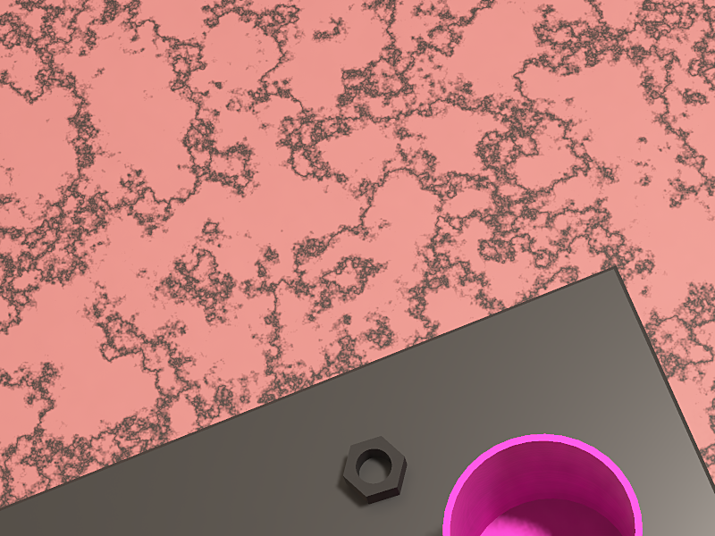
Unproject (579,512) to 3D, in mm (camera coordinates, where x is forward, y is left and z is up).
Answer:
(1164, -101, -111)

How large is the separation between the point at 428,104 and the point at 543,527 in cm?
109.8

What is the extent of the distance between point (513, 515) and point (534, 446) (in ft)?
0.28

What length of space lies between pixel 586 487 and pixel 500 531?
0.05m

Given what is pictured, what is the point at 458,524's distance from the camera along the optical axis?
3.617 ft

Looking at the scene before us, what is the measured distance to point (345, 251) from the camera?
2.19m

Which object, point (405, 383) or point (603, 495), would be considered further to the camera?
point (405, 383)

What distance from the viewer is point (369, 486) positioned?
116.9cm

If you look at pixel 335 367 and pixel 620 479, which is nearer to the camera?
pixel 620 479

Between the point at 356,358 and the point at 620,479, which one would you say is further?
the point at 356,358

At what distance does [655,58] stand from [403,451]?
43.07 inches

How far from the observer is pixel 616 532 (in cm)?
115.9

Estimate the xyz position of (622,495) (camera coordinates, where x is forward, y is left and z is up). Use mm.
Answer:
(1089, -113, -97)

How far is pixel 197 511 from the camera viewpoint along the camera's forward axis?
46.79 inches

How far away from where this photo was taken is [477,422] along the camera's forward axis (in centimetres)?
118.9

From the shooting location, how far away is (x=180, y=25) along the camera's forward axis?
2.28 m

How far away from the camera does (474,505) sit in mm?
1120
